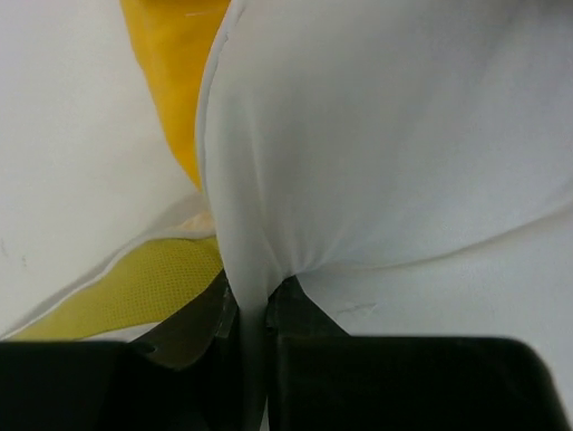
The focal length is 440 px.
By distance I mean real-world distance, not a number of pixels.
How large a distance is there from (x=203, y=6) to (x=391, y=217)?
0.12 meters

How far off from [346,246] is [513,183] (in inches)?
3.10

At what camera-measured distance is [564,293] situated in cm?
21.0

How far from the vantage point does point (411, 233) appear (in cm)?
19.5

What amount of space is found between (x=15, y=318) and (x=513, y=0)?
1.065ft

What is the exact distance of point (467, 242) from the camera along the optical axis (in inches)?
7.89

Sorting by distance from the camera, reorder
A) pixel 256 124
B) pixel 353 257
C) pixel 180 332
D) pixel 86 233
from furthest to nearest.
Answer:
pixel 86 233
pixel 353 257
pixel 256 124
pixel 180 332

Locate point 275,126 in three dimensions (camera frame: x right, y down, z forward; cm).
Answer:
(-0.4, -3.3, 16.2)

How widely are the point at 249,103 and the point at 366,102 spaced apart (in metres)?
0.05

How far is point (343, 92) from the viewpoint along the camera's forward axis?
0.555ft

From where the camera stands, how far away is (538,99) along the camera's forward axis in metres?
0.18

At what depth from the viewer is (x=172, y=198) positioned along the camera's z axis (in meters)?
0.23

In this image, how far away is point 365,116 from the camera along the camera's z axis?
0.17m

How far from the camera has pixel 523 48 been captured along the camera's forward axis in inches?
6.81

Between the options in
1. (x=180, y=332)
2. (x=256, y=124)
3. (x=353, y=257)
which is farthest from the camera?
(x=353, y=257)

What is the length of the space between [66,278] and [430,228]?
8.29 inches

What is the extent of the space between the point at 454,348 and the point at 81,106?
233 millimetres

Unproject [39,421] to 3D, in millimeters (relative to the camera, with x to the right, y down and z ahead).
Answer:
(-18, 15, 30)

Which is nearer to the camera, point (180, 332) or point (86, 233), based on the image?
point (180, 332)

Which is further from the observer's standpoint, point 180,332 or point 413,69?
point 413,69

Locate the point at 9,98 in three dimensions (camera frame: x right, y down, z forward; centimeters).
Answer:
(-15.0, -6.3, 22.9)

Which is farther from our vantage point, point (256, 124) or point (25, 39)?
point (25, 39)

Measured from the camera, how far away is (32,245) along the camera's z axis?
0.26 meters
